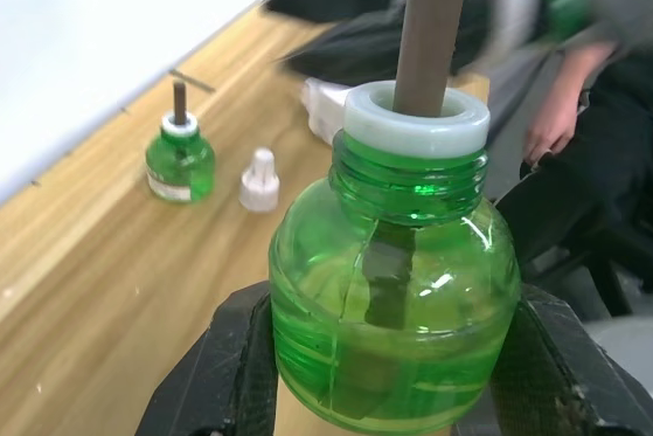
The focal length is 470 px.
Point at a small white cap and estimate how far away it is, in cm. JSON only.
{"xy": [258, 175], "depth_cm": 30.7}
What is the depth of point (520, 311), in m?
0.078
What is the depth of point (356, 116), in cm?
6.5
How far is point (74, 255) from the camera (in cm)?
26.6
